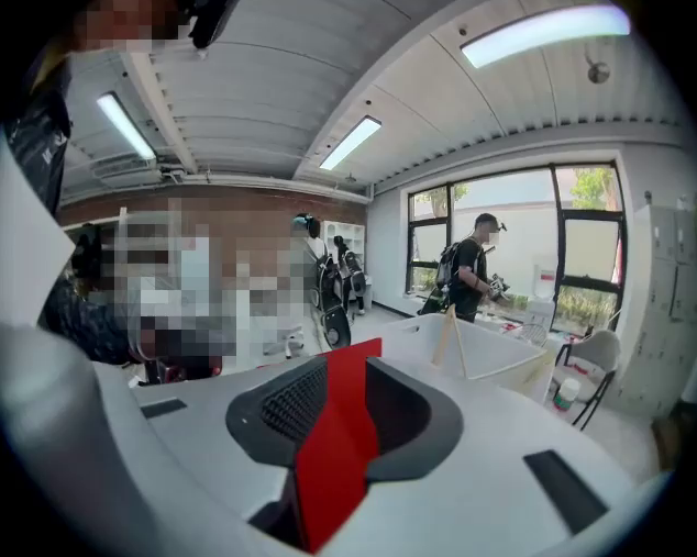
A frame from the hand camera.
[request] How much distance separates the camera from the person near (473, 271)? Reply in plain English.
[reply] Roughly 1.14 metres.
[request] What's the 3D distance the person near (473, 271) to point (264, 188)? Reply in plain English.
[reply] That's roughly 3.77 metres.
[request] Need to know the nearer one: point (420, 273) or point (457, 192). Reply in plain English.
[reply] Point (457, 192) is closer.
